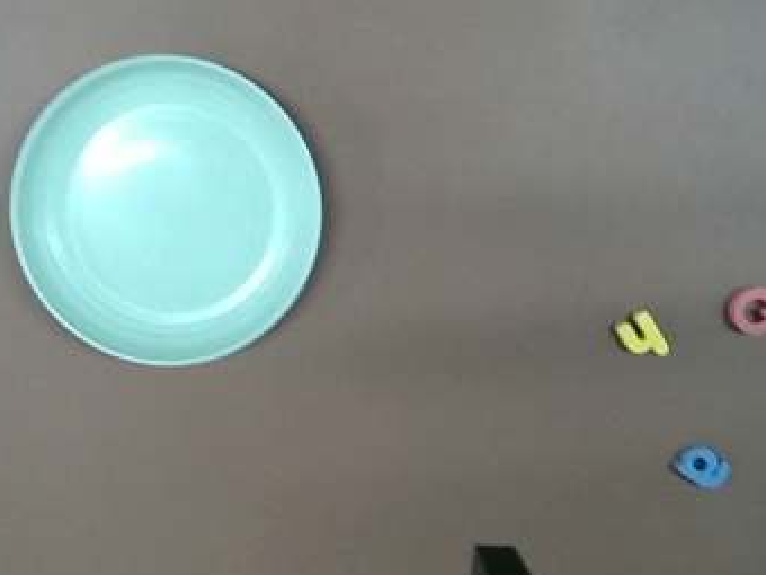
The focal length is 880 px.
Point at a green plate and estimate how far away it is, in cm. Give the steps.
Position in the image: (165, 201)
Edges: (12, 209), (321, 209)
Size in the image = 321 - 12 = 309 px
Physical size ~ 19.9 cm
Depth = focal length * physical size / size in the image = 880 * 19.9 / 309 = 56.7 cm
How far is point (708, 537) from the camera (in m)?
0.620
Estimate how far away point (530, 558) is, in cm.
62.0
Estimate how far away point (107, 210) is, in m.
0.578
